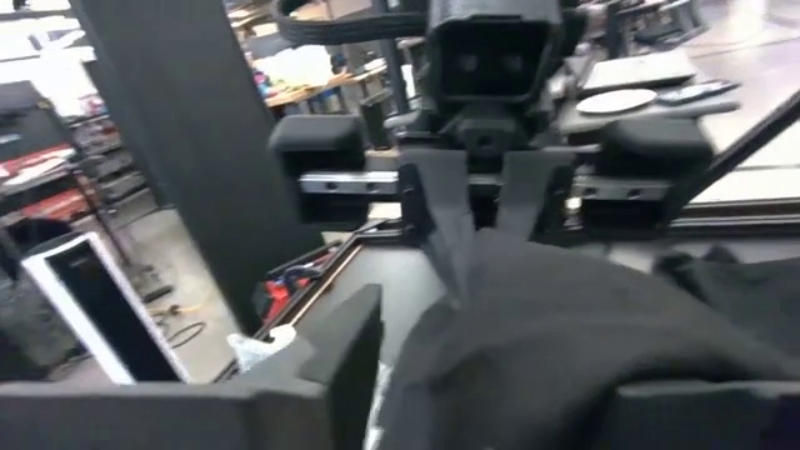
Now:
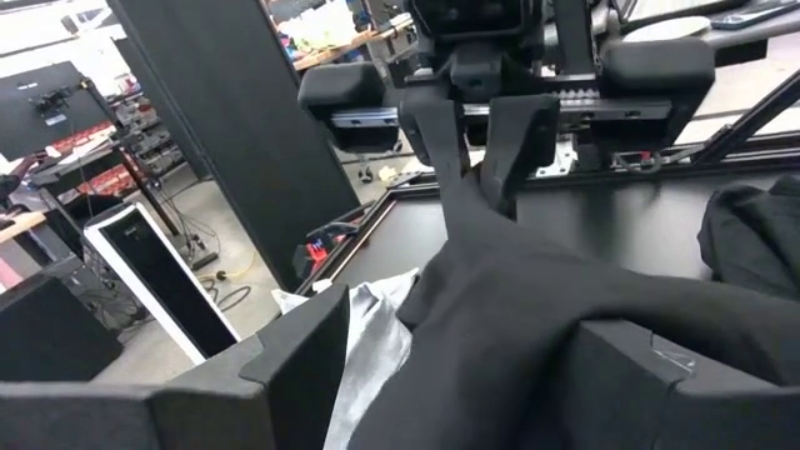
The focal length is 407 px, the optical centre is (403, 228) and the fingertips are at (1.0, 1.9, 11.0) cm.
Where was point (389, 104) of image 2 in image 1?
[372, 168]
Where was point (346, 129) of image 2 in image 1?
[317, 195]
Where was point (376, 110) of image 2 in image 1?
[357, 173]
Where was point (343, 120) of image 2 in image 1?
[316, 182]
